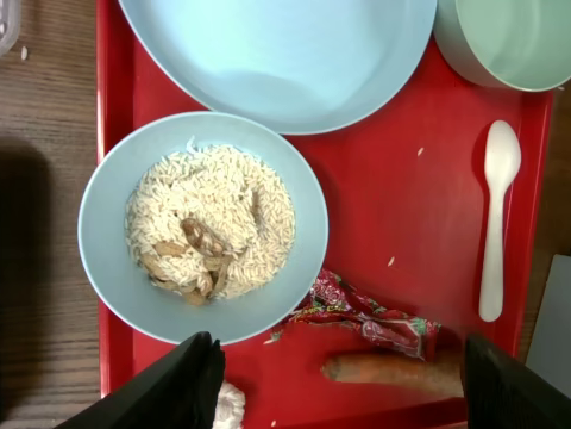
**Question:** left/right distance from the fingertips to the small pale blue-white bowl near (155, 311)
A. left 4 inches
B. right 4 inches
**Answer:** A.

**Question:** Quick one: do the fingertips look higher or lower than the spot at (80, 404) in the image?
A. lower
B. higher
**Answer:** B.

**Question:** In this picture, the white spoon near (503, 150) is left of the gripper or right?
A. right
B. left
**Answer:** A.

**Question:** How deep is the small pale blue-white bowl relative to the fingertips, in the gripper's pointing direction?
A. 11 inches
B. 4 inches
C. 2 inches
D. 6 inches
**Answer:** B.

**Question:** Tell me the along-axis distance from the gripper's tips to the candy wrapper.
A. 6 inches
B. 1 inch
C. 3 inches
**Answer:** A.

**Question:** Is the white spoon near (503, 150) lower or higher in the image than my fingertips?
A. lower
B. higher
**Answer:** B.

